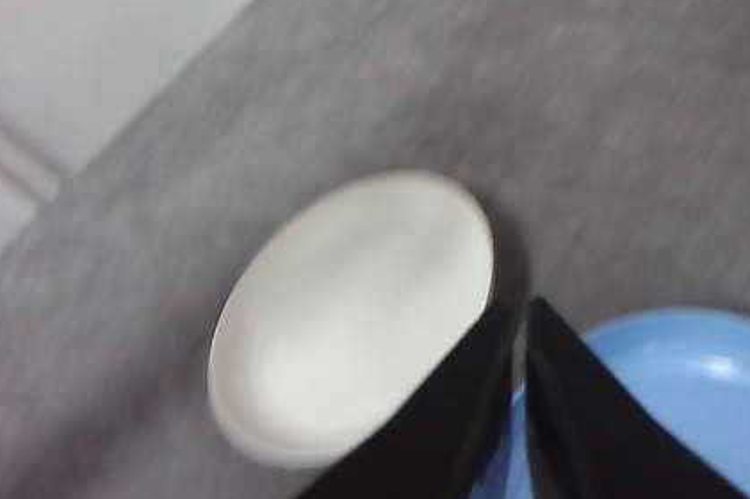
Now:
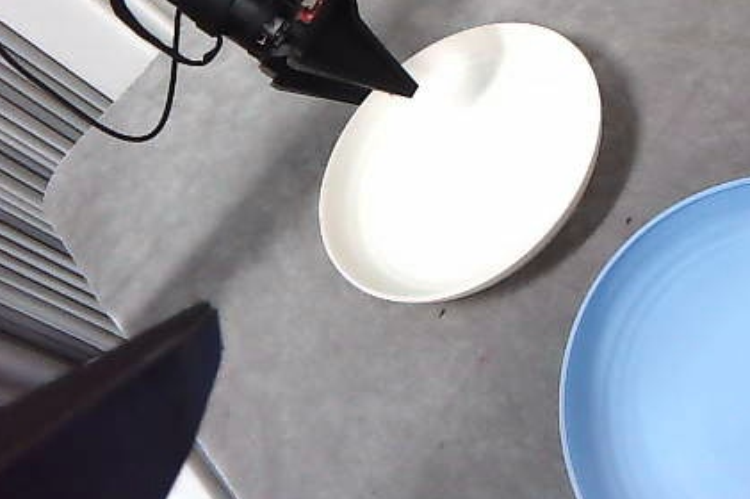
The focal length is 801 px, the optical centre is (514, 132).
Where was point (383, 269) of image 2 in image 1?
[279, 432]
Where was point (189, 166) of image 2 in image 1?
[66, 332]
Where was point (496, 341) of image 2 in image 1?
hidden
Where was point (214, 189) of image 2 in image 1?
[93, 356]
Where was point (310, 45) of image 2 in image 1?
moved
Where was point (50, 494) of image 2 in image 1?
on the gripper
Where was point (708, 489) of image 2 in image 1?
out of view
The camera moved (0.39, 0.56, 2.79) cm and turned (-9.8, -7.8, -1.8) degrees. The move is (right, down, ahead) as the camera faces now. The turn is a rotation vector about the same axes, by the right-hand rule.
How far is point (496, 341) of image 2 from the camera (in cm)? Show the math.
In image 1: hidden, so can't triangulate
Depth ≈ 43.7 cm
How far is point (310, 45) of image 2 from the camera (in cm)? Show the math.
In image 1: it moved, so can't triangulate
Depth ≈ 44.3 cm
